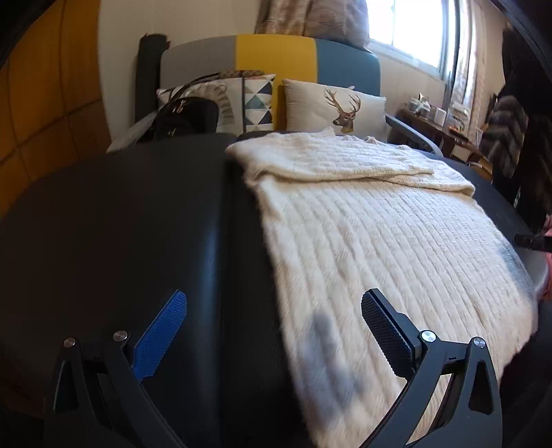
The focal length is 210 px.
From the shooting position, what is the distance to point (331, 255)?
0.181 m

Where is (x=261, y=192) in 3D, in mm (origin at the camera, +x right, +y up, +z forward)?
(-12, 40, 226)

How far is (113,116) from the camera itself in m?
0.985

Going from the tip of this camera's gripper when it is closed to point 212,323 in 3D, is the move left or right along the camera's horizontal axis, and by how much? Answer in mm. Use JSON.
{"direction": "left", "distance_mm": 48}

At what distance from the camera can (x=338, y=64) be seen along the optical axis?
0.772 meters

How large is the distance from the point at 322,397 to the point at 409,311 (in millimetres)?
98

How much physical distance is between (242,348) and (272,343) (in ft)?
0.074

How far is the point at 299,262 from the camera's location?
0.567 ft

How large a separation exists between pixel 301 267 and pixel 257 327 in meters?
0.059

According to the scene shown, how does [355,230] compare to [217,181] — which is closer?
[355,230]

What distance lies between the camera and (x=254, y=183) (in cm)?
23.7

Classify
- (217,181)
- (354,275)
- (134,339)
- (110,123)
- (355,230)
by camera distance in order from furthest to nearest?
1. (110,123)
2. (217,181)
3. (355,230)
4. (354,275)
5. (134,339)

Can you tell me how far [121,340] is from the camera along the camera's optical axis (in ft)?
0.198

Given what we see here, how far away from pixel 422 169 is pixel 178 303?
45.0 centimetres

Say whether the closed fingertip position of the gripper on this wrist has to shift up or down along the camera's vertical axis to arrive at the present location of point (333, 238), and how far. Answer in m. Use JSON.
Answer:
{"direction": "up", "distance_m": 0.026}

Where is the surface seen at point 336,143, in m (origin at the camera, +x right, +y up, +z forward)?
(0.113, 0.152, 0.343)

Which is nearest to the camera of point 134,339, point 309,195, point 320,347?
point 134,339

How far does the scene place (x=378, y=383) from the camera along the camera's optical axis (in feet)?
0.327

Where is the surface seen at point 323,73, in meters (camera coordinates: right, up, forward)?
(0.240, 0.742, 0.792)

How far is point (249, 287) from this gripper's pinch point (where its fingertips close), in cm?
5.2

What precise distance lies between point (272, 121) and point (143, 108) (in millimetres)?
686

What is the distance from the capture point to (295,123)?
2.682 ft

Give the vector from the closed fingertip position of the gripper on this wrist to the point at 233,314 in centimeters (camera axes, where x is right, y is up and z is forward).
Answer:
(-3.1, -3.4, 2.9)

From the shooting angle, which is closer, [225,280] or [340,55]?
[225,280]

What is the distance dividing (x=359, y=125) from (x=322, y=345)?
3.100ft

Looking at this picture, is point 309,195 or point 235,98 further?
point 235,98

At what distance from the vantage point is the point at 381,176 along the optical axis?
0.301m
